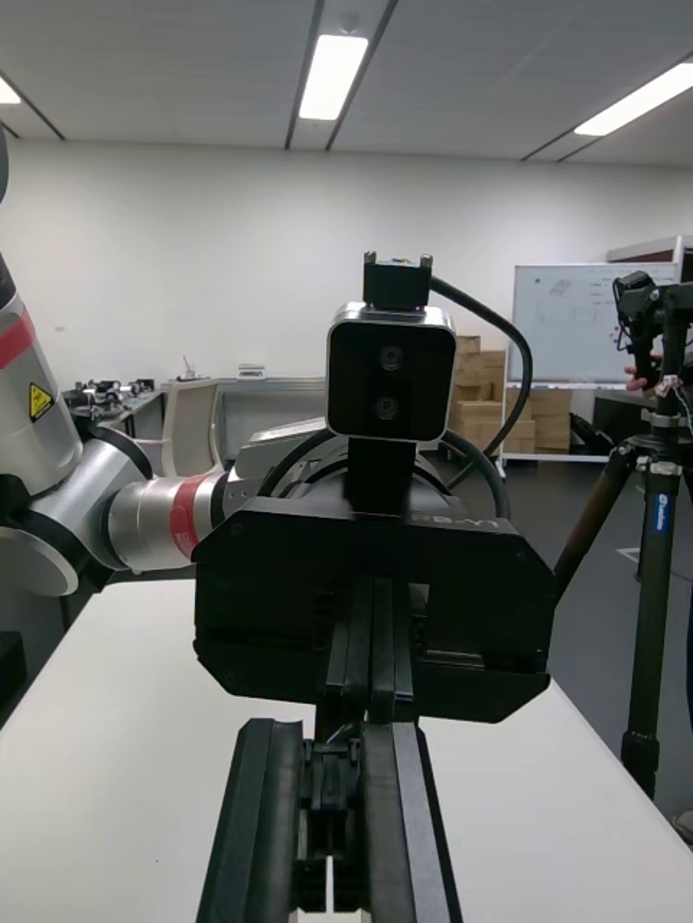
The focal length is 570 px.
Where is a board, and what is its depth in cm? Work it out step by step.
Location: (571, 325)
Endpoints: (595, 264), (595, 382)
Apparent span = 382 - 264 = 118 px
Real span: about 90.5 cm
Depth = focal length * real span / apparent span = 570 * 90.5 / 118 = 437.2 cm
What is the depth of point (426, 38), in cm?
315.3
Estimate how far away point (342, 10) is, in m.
2.896
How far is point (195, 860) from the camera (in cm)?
51.4
